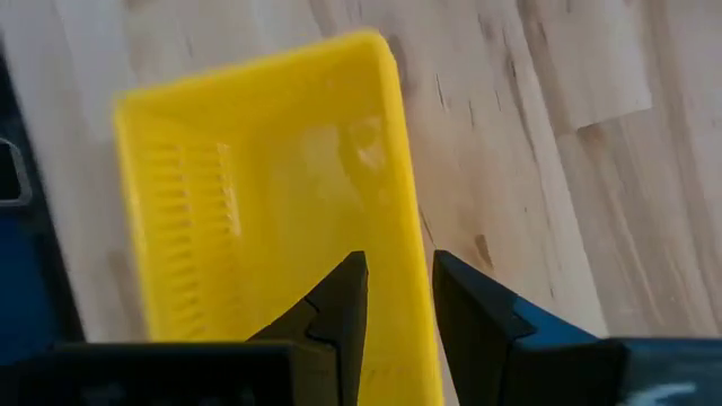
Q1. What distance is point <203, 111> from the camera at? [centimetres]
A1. The depth is 17.8 centimetres.

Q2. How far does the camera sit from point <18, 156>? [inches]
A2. 9.4 inches, roughly.

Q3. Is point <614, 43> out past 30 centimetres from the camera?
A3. no

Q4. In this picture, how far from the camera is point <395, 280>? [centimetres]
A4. 19.8 centimetres, roughly.

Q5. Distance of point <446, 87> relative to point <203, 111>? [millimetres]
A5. Roughly 121 millimetres in a straight line.

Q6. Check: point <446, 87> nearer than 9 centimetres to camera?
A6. no

